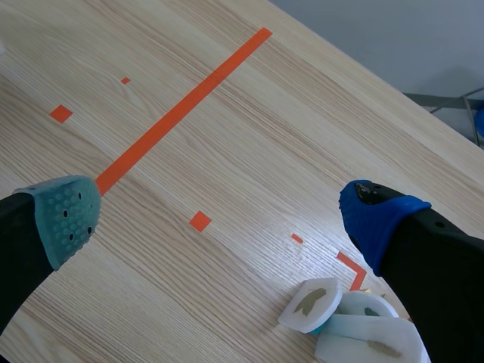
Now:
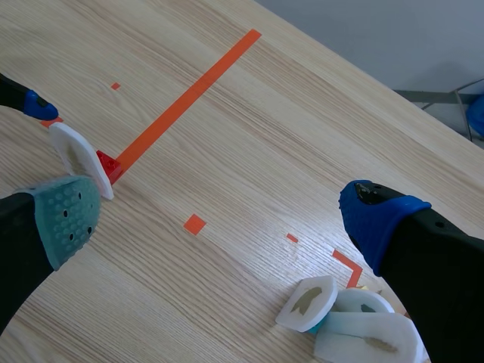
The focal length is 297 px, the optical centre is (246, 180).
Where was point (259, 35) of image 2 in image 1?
[270, 33]
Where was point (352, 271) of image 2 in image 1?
[355, 273]
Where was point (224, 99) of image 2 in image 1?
[233, 97]
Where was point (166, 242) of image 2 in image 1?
[171, 238]
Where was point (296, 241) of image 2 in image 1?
[301, 242]
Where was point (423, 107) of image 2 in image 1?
[431, 111]
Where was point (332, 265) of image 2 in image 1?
[336, 266]
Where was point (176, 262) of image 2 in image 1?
[181, 259]
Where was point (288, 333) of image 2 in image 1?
[290, 334]
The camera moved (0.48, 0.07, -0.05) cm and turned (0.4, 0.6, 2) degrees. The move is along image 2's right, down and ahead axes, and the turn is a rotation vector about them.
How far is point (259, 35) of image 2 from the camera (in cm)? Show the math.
Same point in image 1: (270, 33)
Lens distortion: small
Corrected for the turn = (270, 33) rotated by (-0.4, -0.6, -2) degrees = (262, 35)
Disparity in x = 262 - 259 = 3 px, too small to triangulate
Depth by eye ≈ 49.7 cm
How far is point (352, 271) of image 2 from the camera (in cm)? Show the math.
Same point in image 1: (355, 273)
Lens distortion: small
Corrected for the turn = (355, 273) rotated by (-0.4, -0.6, -2) degrees = (355, 271)
Disparity in x = 355 - 352 = 3 px, too small to triangulate
Depth by eye ≈ 37.6 cm
